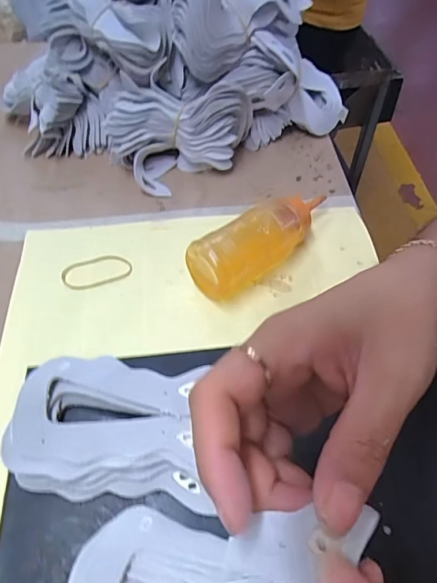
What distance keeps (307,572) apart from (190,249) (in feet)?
0.835

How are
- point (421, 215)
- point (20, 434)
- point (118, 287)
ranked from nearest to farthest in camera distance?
point (20, 434), point (118, 287), point (421, 215)

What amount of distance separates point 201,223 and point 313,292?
126mm

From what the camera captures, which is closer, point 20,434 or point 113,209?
point 20,434

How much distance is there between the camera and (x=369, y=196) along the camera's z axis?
58.91 inches

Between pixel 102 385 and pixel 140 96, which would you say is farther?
pixel 140 96

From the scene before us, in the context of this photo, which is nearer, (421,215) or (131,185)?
(131,185)

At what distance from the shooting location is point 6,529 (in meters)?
0.254

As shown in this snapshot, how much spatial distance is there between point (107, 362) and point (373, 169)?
55.65 inches

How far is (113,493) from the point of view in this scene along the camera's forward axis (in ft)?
0.860

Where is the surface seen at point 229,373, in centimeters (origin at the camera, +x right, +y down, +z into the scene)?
(0.4, 2.8, 15.3)

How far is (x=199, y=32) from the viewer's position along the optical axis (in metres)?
0.397

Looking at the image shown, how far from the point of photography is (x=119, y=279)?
38.3cm

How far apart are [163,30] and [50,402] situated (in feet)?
1.178

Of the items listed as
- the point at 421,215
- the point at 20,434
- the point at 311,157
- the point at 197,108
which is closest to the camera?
the point at 20,434

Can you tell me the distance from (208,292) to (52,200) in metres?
0.201

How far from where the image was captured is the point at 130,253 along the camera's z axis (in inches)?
15.76

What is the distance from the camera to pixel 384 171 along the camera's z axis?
4.947 feet

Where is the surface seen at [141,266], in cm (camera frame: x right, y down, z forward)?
(-6.8, -2.2, 39.3)

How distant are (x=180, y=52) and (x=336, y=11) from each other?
682 millimetres

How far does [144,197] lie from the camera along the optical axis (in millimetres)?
441

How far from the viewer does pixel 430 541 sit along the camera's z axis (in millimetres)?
255

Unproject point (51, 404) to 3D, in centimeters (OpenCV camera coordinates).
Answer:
(-10.5, 7.2, 28.2)
